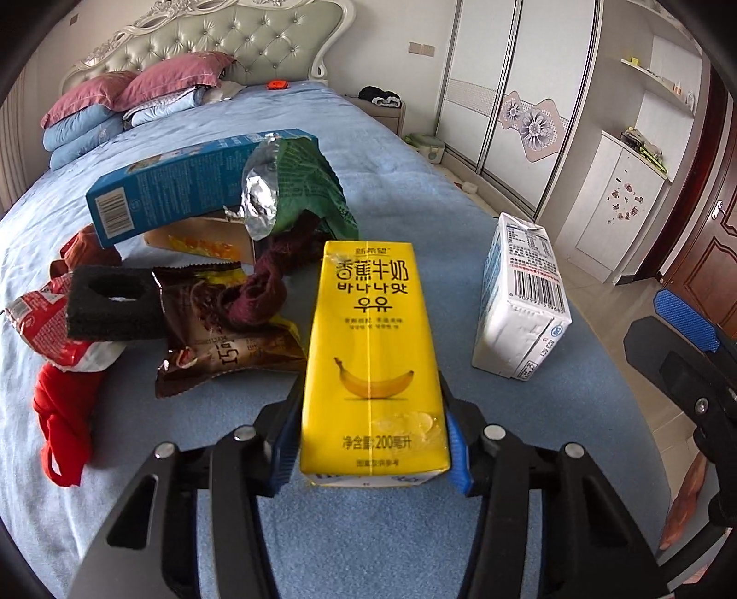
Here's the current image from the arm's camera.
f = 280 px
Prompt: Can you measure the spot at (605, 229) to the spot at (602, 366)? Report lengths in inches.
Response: Around 55.0 inches.

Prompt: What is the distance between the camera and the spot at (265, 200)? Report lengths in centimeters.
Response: About 13.5 centimeters from the camera.

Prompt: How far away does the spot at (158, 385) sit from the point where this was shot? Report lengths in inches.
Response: I'd say 3.8 inches.

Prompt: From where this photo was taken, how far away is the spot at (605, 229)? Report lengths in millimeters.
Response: Looks like 1011 millimeters.

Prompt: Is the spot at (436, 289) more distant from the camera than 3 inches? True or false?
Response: True

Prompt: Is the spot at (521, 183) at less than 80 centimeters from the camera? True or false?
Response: False

